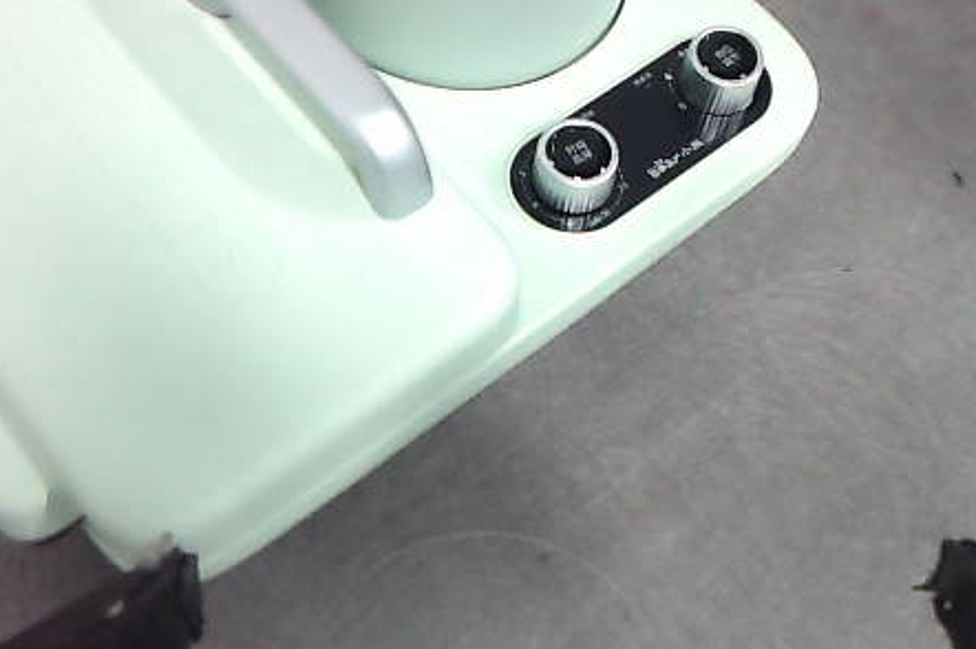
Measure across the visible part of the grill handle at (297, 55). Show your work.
Actual size ≈ 2.5 cm
Edges: (273, 77), (329, 27)
Size in the image = √((329 − 273)² + (77 − 27)²) = 75 px
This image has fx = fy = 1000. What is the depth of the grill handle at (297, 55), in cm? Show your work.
Depth = focal length × actual size / size in the image = 1000 × 2.5 / 75 = 33.3 cm
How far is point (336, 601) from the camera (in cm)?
38.7
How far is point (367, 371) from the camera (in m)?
0.332
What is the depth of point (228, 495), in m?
0.314
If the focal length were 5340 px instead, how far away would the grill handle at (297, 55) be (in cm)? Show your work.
Depth = focal length × actual size / size in the image = 5340 × 2.5 / 75 = 178.0 cm
